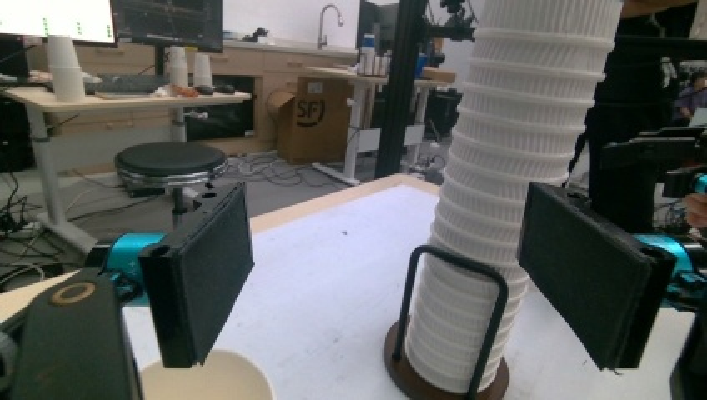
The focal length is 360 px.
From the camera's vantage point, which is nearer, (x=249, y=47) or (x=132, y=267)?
(x=132, y=267)

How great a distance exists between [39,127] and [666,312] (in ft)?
5.999

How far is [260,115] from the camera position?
2827 mm

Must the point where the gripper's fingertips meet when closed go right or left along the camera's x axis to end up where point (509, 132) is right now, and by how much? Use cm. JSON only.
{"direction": "right", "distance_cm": 8.1}

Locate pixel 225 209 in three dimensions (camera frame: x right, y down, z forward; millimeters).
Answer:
(-30, 2, 86)

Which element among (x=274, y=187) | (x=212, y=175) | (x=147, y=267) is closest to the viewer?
(x=147, y=267)

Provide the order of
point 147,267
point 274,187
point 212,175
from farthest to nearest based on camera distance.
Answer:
1. point 274,187
2. point 212,175
3. point 147,267

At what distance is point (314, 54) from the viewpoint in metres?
2.959

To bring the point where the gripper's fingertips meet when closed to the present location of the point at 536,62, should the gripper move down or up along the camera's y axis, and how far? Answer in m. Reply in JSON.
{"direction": "up", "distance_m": 0.081}

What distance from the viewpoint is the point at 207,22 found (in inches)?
69.30

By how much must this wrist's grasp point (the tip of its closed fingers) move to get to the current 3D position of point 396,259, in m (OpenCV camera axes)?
(0.046, 0.071, 0.364)

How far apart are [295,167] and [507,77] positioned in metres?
2.551

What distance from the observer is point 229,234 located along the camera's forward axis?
8.7 centimetres

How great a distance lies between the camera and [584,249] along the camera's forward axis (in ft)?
0.249

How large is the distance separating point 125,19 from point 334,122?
1.488 metres

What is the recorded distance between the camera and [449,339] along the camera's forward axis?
0.875 feet

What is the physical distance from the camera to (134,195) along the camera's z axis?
1949 mm

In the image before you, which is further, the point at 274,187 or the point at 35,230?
the point at 274,187

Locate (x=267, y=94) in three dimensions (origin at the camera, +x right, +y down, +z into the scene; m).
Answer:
(-0.669, -0.822, 2.807)

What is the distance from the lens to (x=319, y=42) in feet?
11.288

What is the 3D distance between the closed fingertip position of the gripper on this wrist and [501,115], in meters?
0.136

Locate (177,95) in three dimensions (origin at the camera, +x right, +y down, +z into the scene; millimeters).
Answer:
(-681, -403, 1392)

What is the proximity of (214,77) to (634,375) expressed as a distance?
8.805 ft

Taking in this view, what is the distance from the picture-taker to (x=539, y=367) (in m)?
0.330

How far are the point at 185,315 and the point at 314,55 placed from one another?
315.2 centimetres

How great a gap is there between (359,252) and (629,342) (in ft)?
1.382

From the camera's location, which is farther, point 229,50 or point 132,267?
point 229,50
